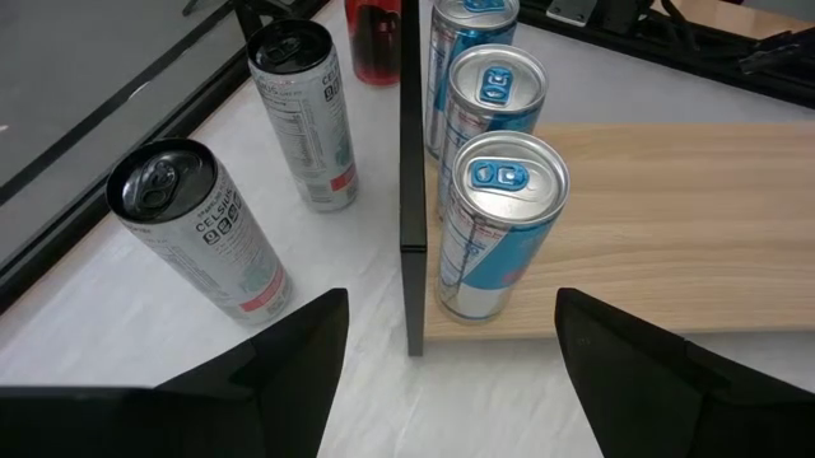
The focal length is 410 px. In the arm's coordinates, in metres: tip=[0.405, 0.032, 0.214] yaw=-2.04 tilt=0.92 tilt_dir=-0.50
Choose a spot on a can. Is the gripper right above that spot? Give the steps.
Can: pixel (176, 202)
Spot straight below the gripper: (416, 425)
Offset right in the picture: about -0.123 m
Offset up in the picture: about 0.078 m
Picture right, in the arm's axes = (cos(yaw), sin(yaw)) = (cos(-2.04), sin(-2.04)) = (-0.452, -0.892)
Picture up, in the arm's axes = (-sin(yaw), cos(yaw)) = (0.892, -0.452)
Move = offset right * picture right + offset up * picture up = -0.123 * (-0.452, -0.892) + 0.078 * (0.892, -0.452) = (0.125, 0.074) m
New position = tip + move = (0.405, 0.032) + (0.125, 0.074) = (0.530, 0.106) m
Distance to move = sqrt(0.125^2 + 0.074^2) = 0.145 m
Lined up (within 0.02 m)? 0.145 >= 0.02, so no
